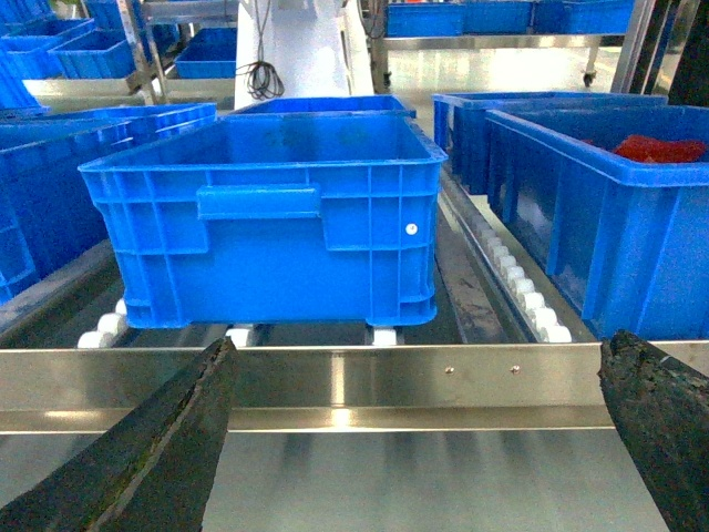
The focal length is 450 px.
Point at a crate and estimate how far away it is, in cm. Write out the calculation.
Pixel: (259, 218)
Endpoints: (107, 222), (435, 218)
Apparent size = √((435 − 107)² + (222 − 218)²) = 328 px
Physical size ≈ 29.1 cm
Distance = focal length × physical size / apparent size = 450 × 29.1 / 328 = 39.9 cm
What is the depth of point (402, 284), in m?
0.41
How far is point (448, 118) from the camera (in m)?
0.98
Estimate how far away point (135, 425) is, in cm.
7.3
